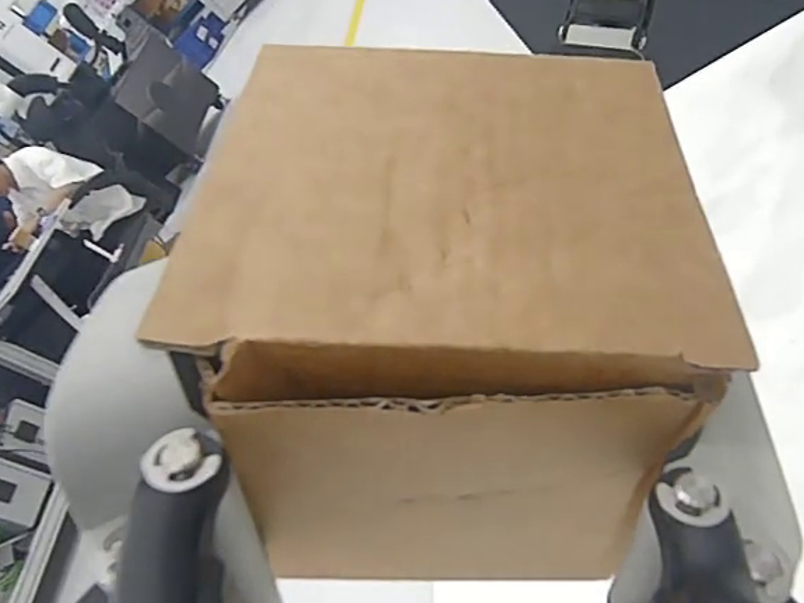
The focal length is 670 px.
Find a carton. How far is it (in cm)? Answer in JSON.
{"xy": [438, 276], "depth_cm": 10.1}
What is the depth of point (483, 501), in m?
0.115
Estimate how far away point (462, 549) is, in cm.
12.8
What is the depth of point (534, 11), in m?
1.217
